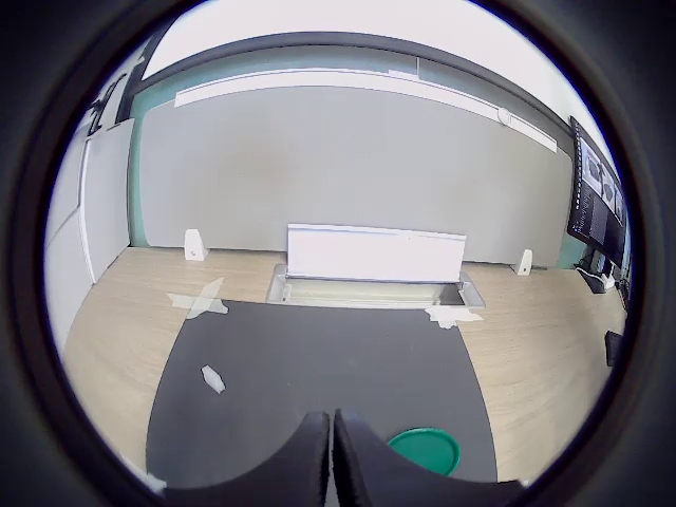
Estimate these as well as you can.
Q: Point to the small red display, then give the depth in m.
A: Small red display not found
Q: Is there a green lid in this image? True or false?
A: True
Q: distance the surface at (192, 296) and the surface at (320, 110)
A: 0.352 metres
